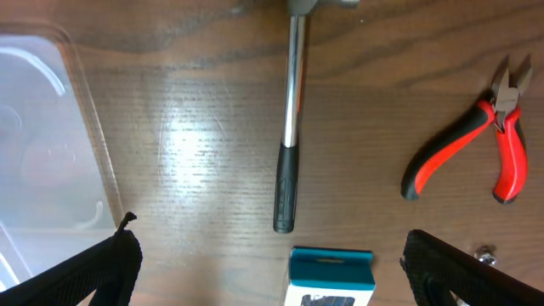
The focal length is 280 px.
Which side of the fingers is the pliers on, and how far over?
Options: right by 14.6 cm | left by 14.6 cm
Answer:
right by 14.6 cm
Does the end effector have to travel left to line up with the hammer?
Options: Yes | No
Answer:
No
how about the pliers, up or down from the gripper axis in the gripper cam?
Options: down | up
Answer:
up
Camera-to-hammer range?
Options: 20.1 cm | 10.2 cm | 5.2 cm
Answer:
20.1 cm
